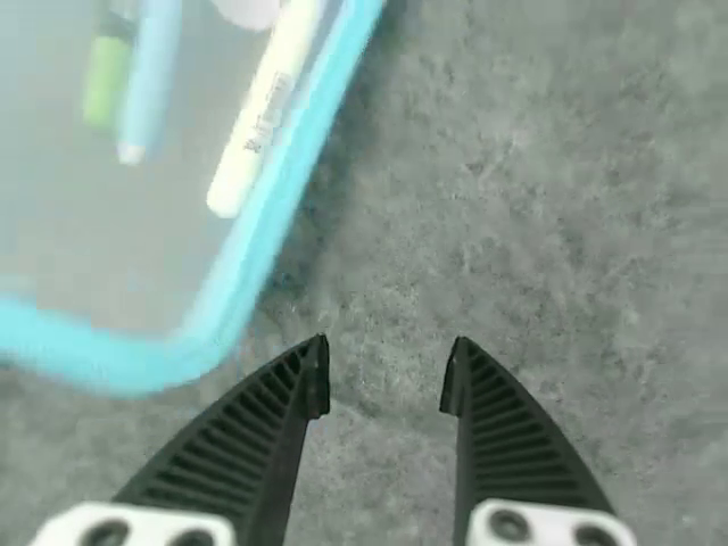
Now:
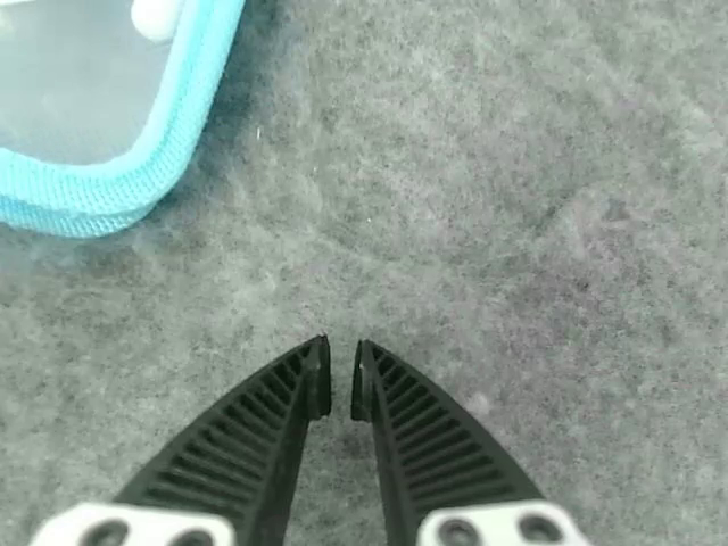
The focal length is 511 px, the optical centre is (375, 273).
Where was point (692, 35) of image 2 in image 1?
[651, 246]
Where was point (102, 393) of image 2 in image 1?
hidden
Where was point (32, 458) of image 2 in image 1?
hidden
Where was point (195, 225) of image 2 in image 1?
[243, 371]
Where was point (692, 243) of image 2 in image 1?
[609, 413]
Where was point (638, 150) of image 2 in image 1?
[581, 339]
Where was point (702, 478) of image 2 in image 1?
out of view
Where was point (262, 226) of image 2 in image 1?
hidden
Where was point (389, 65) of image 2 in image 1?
[397, 260]
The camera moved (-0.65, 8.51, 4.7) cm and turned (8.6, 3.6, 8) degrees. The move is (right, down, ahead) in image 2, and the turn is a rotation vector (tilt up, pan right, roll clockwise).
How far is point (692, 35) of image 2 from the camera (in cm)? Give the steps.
In image 1: (651, 246)
Lens distortion: small
Corrected for the turn = (651, 246) rotated by (-8.6, -3.6, -8) degrees = (609, 287)
Disparity in y = 287 − 35 = 252 px
Pixels from centre = 287 − 273 = 14 px
Depth = (focal length × move down − pixels from centre × move ahead) / disparity = (511 × 8.51 − 14 × 4.7) / 252 = (4348.61 − 65.8) / 252 = 4282.81 / 252 = 17.0 cm
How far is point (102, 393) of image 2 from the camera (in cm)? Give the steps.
In image 1: hidden, so can't triangulate
Depth by eye ≈ 12.7 cm
